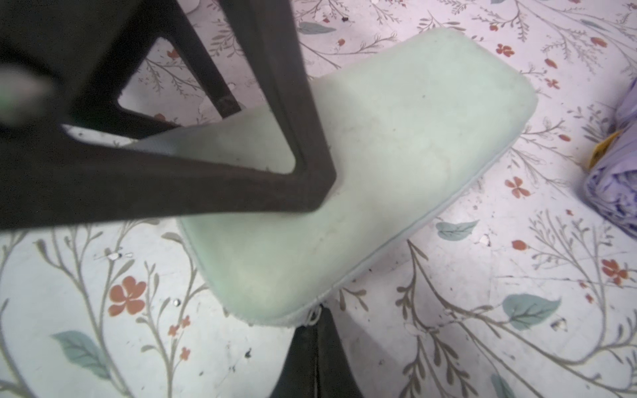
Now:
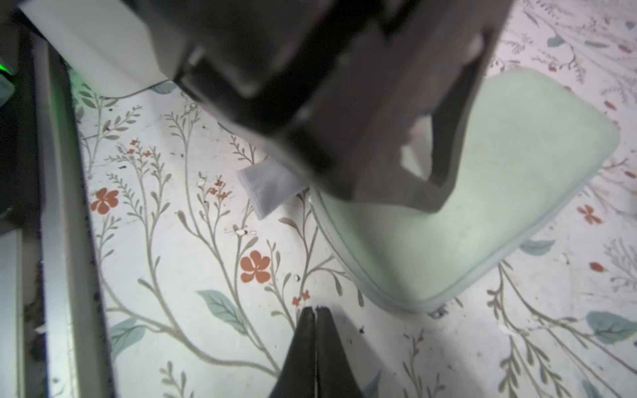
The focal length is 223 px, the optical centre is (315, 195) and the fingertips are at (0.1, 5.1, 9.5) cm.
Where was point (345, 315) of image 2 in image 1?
[230, 338]
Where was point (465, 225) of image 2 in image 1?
[339, 216]
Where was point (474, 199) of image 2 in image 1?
[357, 183]
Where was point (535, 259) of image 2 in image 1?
[454, 244]
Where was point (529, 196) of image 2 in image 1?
[425, 173]
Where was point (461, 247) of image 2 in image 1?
[325, 246]
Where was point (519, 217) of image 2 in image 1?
[412, 200]
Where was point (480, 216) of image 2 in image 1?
[359, 203]
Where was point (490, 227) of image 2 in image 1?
[370, 215]
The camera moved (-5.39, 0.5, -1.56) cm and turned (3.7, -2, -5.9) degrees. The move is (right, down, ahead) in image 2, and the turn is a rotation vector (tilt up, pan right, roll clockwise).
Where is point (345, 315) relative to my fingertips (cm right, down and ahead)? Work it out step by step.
In image 1: (230, 338)
Lens distortion: small
Without the rotation = (230, 338) rotated by (-3.7, 2, 5.9) degrees = (220, 347)
Shift in x = 220 - 345 = -125 px
Pixels from centre = 220 - 315 = -95 px
Depth = (focal length * move right - pixels from centre * move ahead) / shift = (223 * (-5.39) - (-95) * (-1.56)) / (-125) = (-1201.97 - 148.2) / (-125) = -1350.17 / (-125) = 10.8 cm
Right of the camera: about 1.5 cm
Down from the camera: about 5.4 cm
From the fingertips = (right, down, depth) - fingertips = (1.5, 5.4, 10.8) - (0.1, 5.1, 9.5) = (1.4, 0.3, 1.3) cm
Between the fingers? maybe
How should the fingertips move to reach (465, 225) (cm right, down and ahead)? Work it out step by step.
In image 1: (339, 216)
Lens distortion: small
Without the rotation = (339, 216) rotated by (-3.7, 2, 5.9) degrees = (344, 234)
Shift in x = 344 - 465 = -121 px
Pixels from centre = 344 - 315 = 29 px
Depth = (focal length * move right - pixels from centre * move ahead) / shift = (223 * (-5.39) - 29 * (-1.56)) / (-121) = (-1201.97 - (-45.24)) / (-121) = -1156.73 / (-121) = 9.6 cm
Right of the camera = (x - centre x) * depth / focal length = (465 - 315) * 9.6 / 223 = 6.5 cm
Down from the camera = (y - centre y) * depth / focal length = (225 - 195) * 9.6 / 223 = 1.3 cm
From the fingertips = (right, down, depth) - fingertips = (6.5, 1.3, 9.6) - (0.1, 5.1, 9.5) = (6.4, -3.8, 0.1) cm
Between the fingers? no
